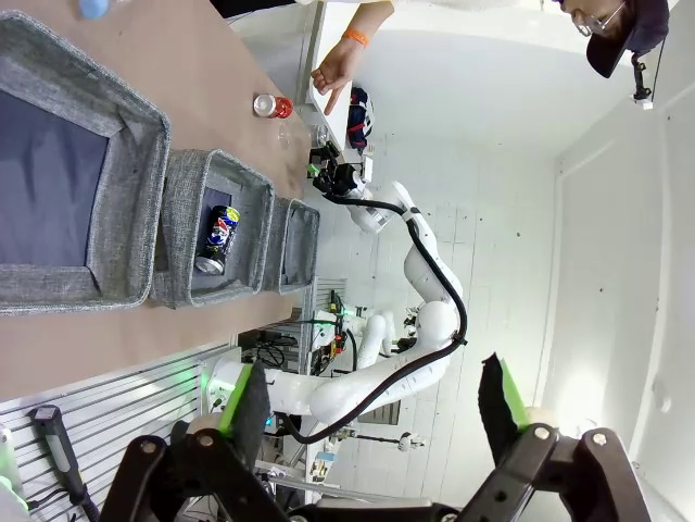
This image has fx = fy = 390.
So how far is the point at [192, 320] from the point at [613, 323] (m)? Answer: 2.53
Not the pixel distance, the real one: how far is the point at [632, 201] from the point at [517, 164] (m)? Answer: 1.56
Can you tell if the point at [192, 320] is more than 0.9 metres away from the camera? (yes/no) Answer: No.
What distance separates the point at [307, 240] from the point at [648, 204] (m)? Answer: 1.99
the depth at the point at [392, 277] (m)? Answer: 3.58
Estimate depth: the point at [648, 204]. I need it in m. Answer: 1.81
